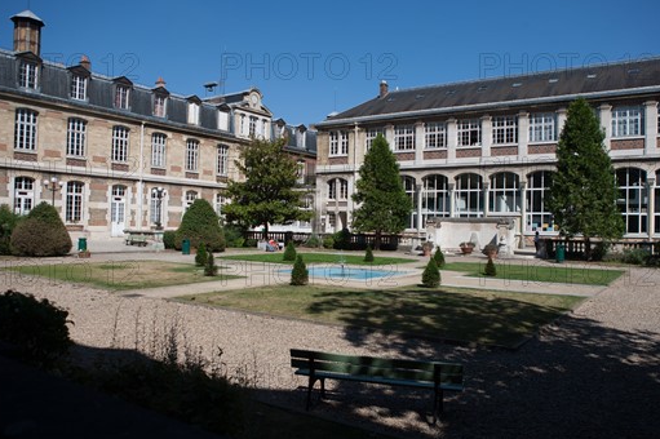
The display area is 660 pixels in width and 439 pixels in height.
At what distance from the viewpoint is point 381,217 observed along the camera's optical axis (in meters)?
34.7

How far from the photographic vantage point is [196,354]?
8.35 meters

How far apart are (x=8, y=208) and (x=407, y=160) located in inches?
1046

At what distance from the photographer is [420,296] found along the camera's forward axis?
14592mm

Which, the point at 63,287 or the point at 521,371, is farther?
the point at 63,287

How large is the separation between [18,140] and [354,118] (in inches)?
927

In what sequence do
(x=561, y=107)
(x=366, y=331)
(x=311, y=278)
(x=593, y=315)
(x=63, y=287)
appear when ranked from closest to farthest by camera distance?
(x=366, y=331) < (x=593, y=315) < (x=63, y=287) < (x=311, y=278) < (x=561, y=107)

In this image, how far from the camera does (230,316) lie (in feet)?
37.1

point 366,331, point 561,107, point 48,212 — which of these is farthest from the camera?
point 561,107

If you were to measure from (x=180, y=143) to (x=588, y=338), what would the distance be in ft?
126

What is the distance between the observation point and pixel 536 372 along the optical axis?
7666mm

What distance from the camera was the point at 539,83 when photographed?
38.0 m

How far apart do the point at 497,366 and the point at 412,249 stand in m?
27.9

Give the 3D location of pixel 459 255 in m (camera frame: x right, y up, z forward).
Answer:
(8.12, -2.23, 33.58)

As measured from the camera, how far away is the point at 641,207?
107ft

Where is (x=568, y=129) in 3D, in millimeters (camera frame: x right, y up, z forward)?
(13100, 4919, 28913)

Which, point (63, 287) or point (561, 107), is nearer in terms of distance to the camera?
point (63, 287)

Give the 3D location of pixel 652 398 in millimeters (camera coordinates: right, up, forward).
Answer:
(3980, -2204, 6558)

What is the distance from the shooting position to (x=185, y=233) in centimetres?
3088

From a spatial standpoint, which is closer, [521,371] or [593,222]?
[521,371]

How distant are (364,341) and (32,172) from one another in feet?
105

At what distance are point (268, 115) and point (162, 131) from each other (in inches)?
460

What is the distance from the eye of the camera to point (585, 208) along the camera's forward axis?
28172 mm
